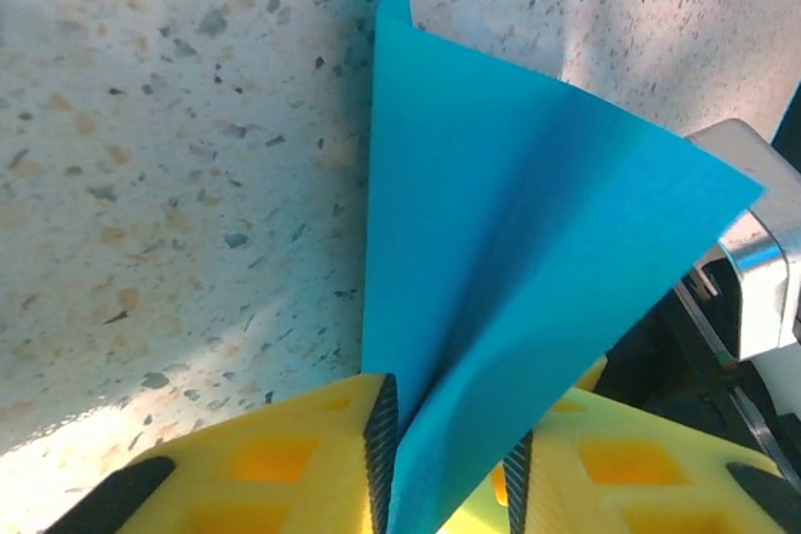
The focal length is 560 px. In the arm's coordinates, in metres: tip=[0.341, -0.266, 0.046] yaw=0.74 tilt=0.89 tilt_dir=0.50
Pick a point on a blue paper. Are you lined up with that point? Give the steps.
Blue paper: pixel (509, 162)
Where the gripper would land, going straight down: (373, 342)
Error right in the image ≈ 0.025 m
Error up in the image ≈ 0.032 m
Image right, in the arm's axes = (cos(yaw), sin(yaw)) = (cos(0.74), sin(0.74)) = (0.738, 0.674)
Image up, in the arm's axes = (-sin(yaw), cos(yaw)) = (-0.674, 0.738)
Move = error right · image right + error up · image up = 0.025 · (0.738, 0.674) + 0.032 · (-0.674, 0.738) = (-0.003, 0.040) m
Target = tip + move = (0.341, -0.266) + (-0.003, 0.040) = (0.338, -0.226) m
Distance to move = √((-0.003)² + 0.040²) = 0.040 m
Lined up (within 0.02 m)? 0.040 ≥ 0.02, so no
